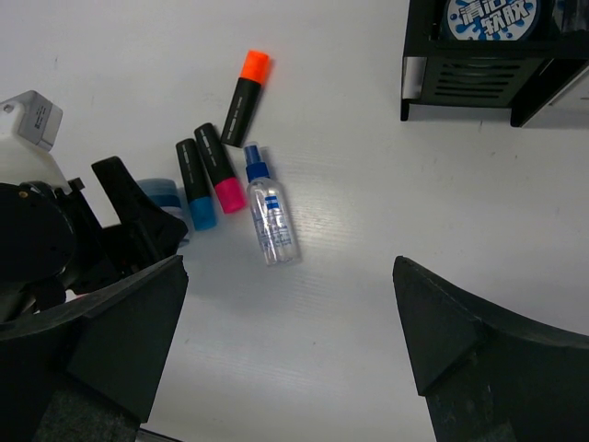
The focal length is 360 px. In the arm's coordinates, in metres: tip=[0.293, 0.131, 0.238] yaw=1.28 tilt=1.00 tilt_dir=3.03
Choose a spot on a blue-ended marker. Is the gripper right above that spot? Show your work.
Blue-ended marker: at (197, 189)
Going straight down, the gripper lands at: (359, 260)
Offset right in the picture ≈ -0.172 m
Offset up in the picture ≈ 0.076 m
Picture right, in the arm's axes = (cos(yaw), sin(yaw)) = (cos(1.28), sin(1.28)) = (0.287, 0.958)
Picture up, in the arm's axes = (-sin(yaw), cos(yaw)) = (-0.958, 0.287)
Move = offset right × picture right + offset up × picture up = -0.172 × (0.287, 0.958) + 0.076 × (-0.958, 0.287) = (-0.122, -0.143) m
New position = tip + move = (0.293, 0.131) + (-0.122, -0.143) = (0.171, -0.012) m
Length of the move = √((-0.122)² + (-0.143)²) = 0.188 m
Lined up (within 0.02 m)? 0.188 ≥ 0.02, so no
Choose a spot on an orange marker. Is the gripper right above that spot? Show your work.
Orange marker: at (256, 66)
Going straight down, the gripper lands at: (359, 260)
Offset right in the picture ≈ -0.103 m
Offset up in the picture ≈ 0.205 m
Picture right, in the arm's axes = (cos(yaw), sin(yaw)) = (cos(1.28), sin(1.28)) = (0.287, 0.958)
Picture up, in the arm's axes = (-sin(yaw), cos(yaw)) = (-0.958, 0.287)
Move = offset right × picture right + offset up × picture up = -0.103 × (0.287, 0.958) + 0.205 × (-0.958, 0.287) = (-0.226, -0.040) m
New position = tip + move = (0.293, 0.131) + (-0.226, -0.040) = (0.067, 0.091) m
Length of the move = √((-0.226)² + (-0.040)²) = 0.230 m
Lined up (within 0.02 m)? 0.230 ≥ 0.02, so no
